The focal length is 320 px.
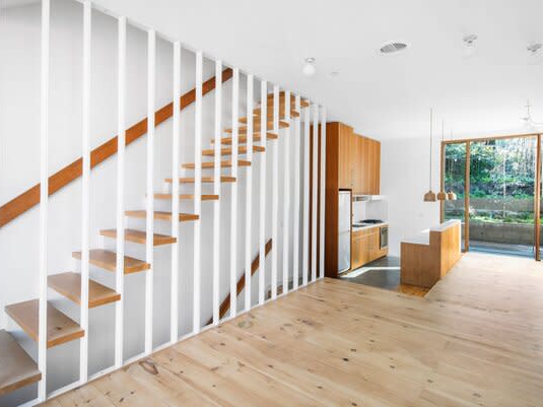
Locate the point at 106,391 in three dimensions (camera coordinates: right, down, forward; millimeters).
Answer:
(-1035, 1177, 2038)

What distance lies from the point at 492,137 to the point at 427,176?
144 cm

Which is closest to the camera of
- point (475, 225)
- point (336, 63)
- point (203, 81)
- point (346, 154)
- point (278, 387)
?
point (278, 387)

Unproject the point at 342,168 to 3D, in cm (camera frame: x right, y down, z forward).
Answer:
(127, -61, 567)

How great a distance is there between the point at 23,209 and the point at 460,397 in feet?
10.8

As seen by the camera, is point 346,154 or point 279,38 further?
point 346,154

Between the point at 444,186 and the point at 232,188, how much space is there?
5.70 m

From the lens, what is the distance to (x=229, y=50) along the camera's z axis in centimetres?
293

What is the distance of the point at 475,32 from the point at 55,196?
11.8ft

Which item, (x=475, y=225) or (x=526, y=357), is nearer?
(x=526, y=357)

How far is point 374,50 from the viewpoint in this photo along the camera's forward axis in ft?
9.25

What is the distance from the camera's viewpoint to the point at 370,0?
209 centimetres

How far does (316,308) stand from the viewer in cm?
341

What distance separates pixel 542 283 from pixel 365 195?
3.26 metres

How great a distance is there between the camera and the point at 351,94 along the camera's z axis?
4120 mm

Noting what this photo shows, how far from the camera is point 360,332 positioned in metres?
2.83

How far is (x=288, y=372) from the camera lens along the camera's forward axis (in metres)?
2.22

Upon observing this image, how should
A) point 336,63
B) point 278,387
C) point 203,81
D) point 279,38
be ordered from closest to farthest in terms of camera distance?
point 278,387 → point 279,38 → point 336,63 → point 203,81

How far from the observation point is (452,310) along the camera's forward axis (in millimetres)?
3418

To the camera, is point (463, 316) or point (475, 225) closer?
point (463, 316)

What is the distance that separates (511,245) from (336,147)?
445cm

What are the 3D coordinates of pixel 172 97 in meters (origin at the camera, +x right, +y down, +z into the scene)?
(-1.07, -1.14, 3.50)

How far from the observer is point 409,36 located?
2.55m
